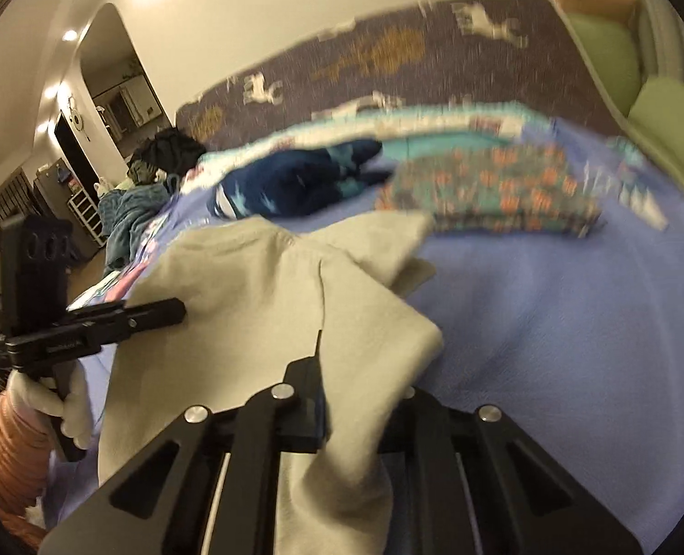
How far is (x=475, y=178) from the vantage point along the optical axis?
0.234 m

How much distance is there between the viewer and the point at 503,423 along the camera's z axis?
0.061 m

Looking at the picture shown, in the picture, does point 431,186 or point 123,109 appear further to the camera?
point 123,109

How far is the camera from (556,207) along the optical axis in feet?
0.604

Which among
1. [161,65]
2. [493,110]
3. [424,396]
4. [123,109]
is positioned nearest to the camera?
[424,396]

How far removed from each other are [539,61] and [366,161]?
0.770 meters

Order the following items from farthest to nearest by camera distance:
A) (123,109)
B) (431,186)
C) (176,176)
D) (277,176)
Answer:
(123,109), (176,176), (277,176), (431,186)

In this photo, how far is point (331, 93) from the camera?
0.853 m

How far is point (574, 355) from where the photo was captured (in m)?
0.123

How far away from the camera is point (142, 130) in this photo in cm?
276.9

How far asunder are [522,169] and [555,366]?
0.214 m

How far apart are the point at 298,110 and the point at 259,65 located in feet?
1.395

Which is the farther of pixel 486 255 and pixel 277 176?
pixel 277 176

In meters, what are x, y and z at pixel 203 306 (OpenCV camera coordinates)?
(-0.090, 0.020, 0.168)

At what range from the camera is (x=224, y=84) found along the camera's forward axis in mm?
1081

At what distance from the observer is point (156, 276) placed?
165 millimetres

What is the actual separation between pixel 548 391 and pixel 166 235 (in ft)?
3.118

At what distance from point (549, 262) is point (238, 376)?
232mm

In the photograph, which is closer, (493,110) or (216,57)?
(493,110)

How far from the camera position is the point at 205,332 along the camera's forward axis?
0.535 ft

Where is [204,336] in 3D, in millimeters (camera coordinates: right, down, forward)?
(-88, 38, 162)

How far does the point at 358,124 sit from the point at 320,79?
1.343ft

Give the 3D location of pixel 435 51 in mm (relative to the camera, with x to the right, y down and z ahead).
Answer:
(311, -739, 669)
